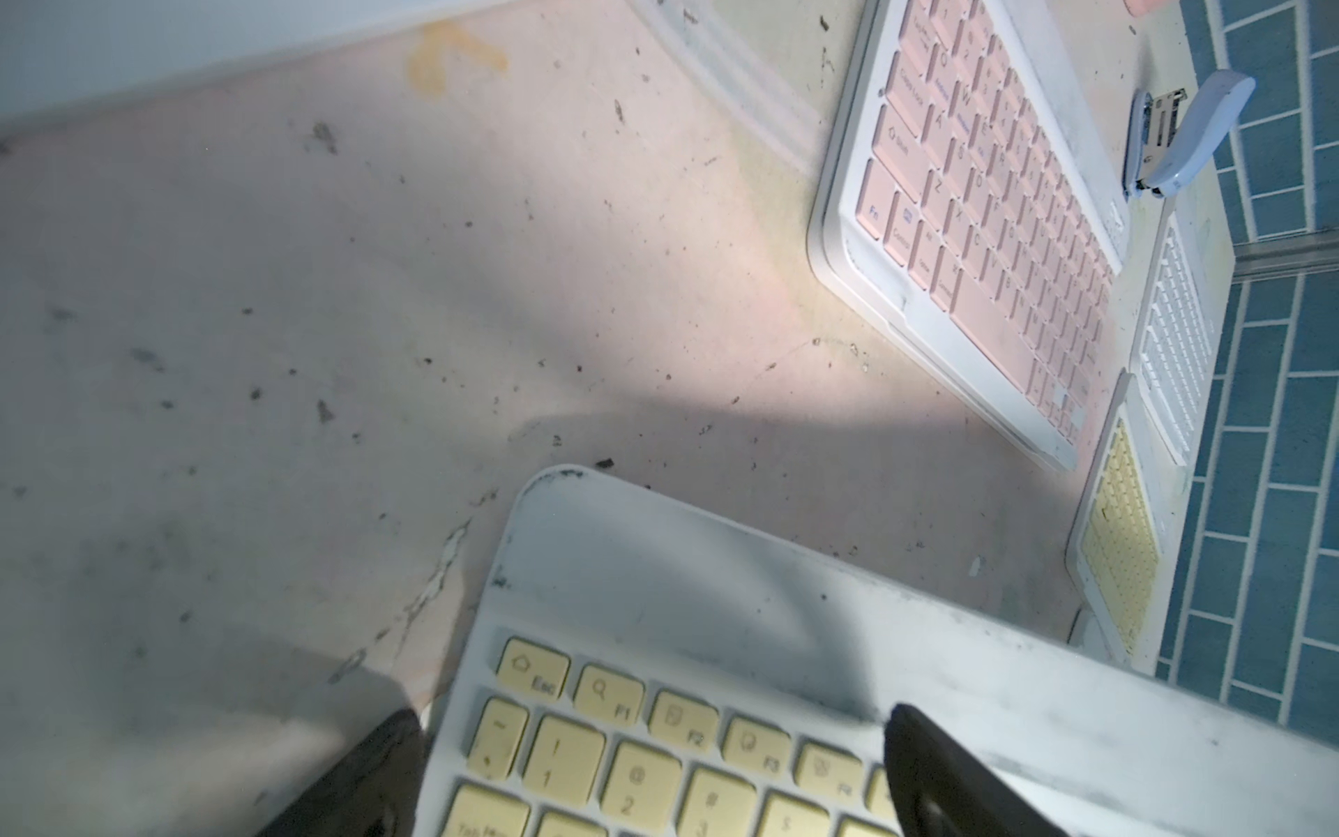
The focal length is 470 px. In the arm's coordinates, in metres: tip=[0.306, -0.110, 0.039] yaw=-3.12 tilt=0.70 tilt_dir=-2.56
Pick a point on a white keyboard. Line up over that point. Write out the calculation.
White keyboard: pixel (964, 239)
Spot straight below the gripper: (655, 711)
Error right in the image ≈ 0.156 m
Error up in the image ≈ 0.113 m
Image right, in the arm's axes = (cos(yaw), sin(yaw)) = (cos(-3.12), sin(-3.12)) = (-1.000, -0.022)
Image up, in the arm's axes = (-sin(yaw), cos(yaw)) = (0.022, -1.000)
Move = error right · image right + error up · image up = 0.156 · (-1.000, -0.022) + 0.113 · (0.022, -1.000) = (-0.154, -0.116) m
Goal = tip + move = (0.306, -0.110) + (-0.154, -0.116) = (0.152, -0.226) m
Length of the move = √((-0.154)² + (-0.116)²) = 0.193 m
Lined up before moving (within 0.02 m)? 0.193 ≥ 0.02, so no
